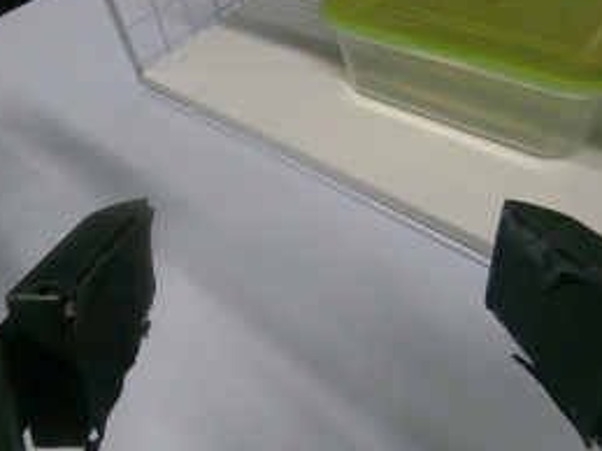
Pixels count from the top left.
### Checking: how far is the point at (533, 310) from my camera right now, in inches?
3.4 in

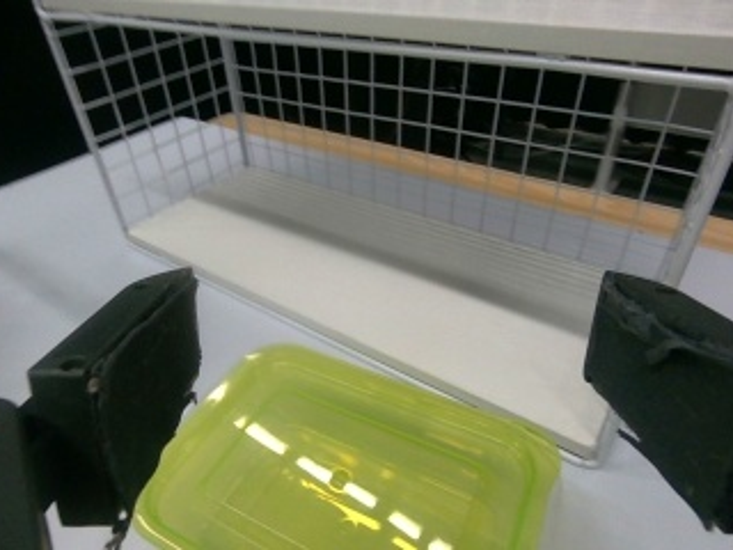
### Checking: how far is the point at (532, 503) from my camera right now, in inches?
8.2 in

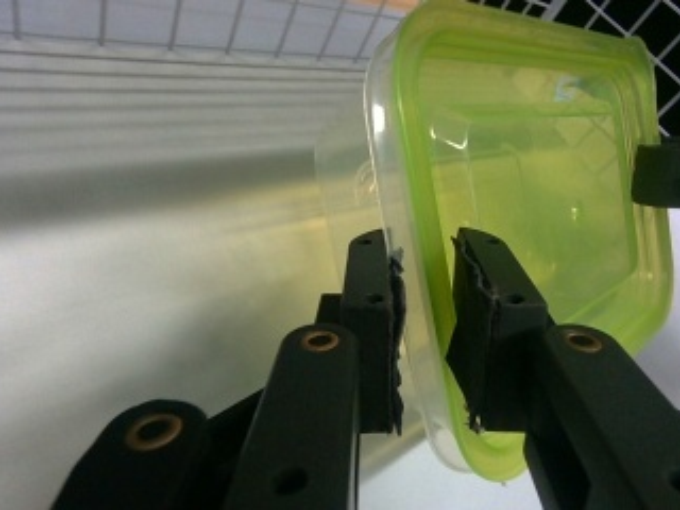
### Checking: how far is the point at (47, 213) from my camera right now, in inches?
5.3 in

